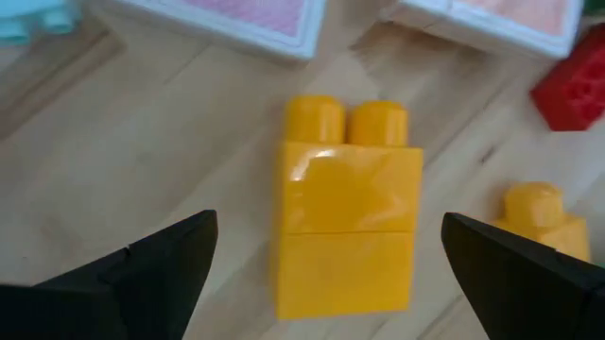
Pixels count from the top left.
Query: Slicing the image top to bottom at a point between the yellow-orange two-stud block at pixel (348, 208) and the red block at pixel (573, 90), would the yellow-orange two-stud block at pixel (348, 208) be in the left or right half?
A. right B. left
Result: B
Query: Treating the image as a 2D array with row 0 at the bottom, is the yellow-orange two-stud block at pixel (348, 208) in a lower-numbered row than the red block at pixel (573, 90)?
A. yes B. no
Result: A
Query: Name the side of the yellow-orange two-stud block at pixel (348, 208) where the smaller yellow-orange block at pixel (541, 225) isn't, right or left.
A. left B. right
Result: A
Query: If rows were numbered upward starting from the bottom edge, which of the red block at pixel (573, 90) or the yellow-orange two-stud block at pixel (348, 208) would be in a higher-numbered row?
A. the red block B. the yellow-orange two-stud block
Result: A
